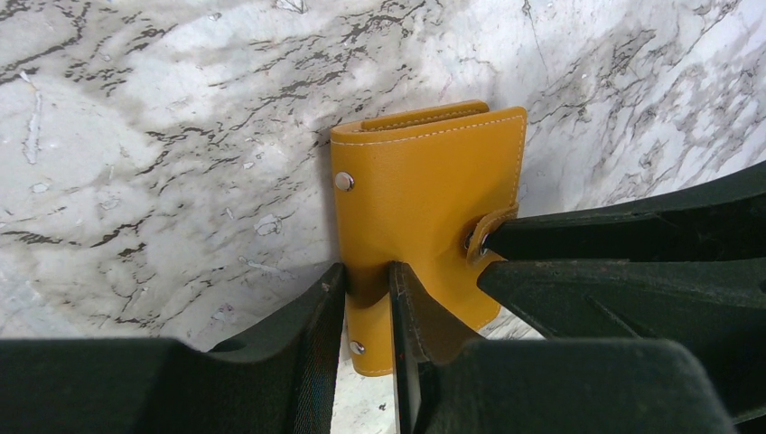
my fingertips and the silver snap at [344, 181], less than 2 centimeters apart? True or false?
false
